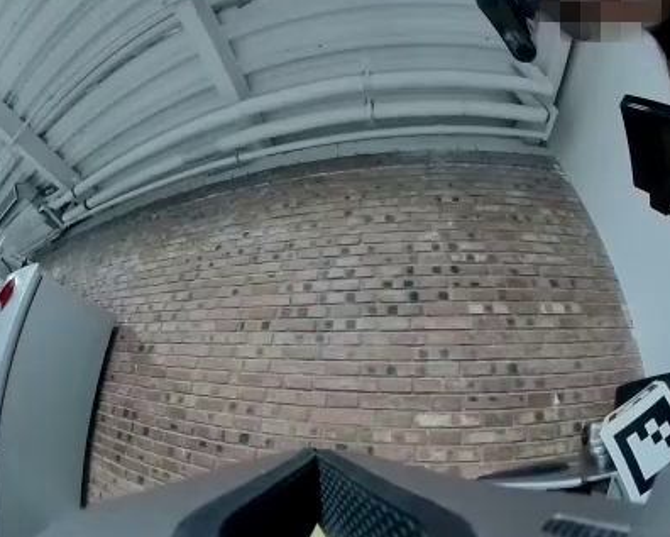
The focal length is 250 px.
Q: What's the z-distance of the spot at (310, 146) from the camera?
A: Somewhere near 1566 mm.
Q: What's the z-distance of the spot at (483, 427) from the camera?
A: Somewhere near 698 mm.
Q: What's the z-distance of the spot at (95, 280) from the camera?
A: Somewhere near 1496 mm.
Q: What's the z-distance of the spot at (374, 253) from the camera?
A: Somewhere near 1158 mm.
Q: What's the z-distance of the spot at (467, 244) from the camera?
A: Somewhere near 1112 mm.
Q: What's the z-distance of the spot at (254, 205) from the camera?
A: Somewhere near 1495 mm.
